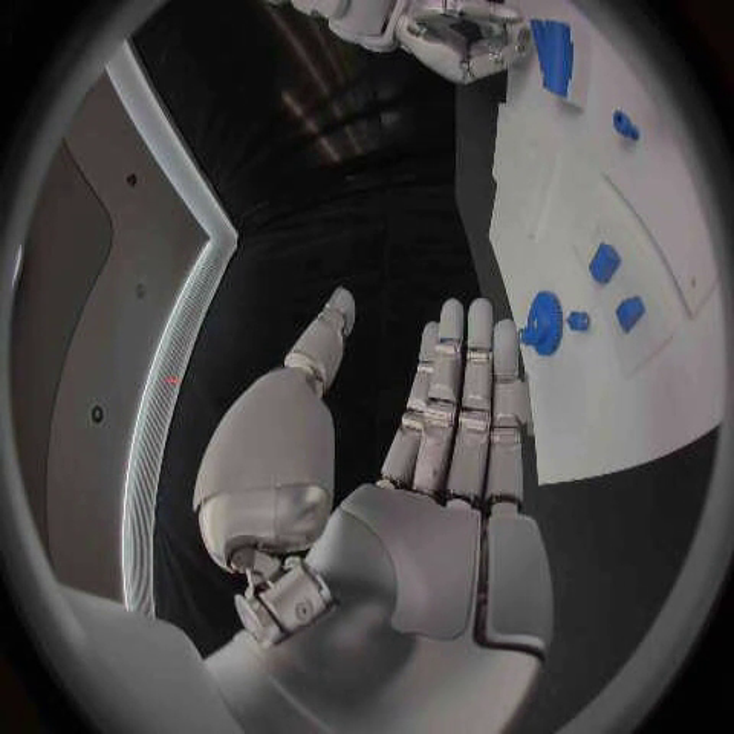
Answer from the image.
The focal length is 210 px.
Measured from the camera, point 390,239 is 95 cm away.
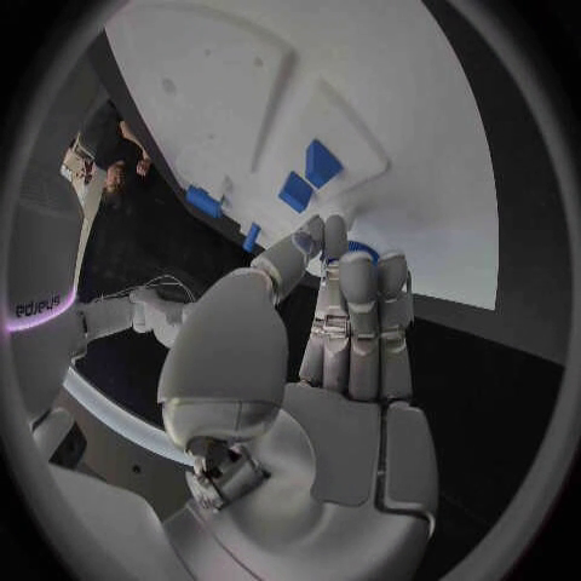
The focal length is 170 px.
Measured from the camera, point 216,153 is 13 cm away.
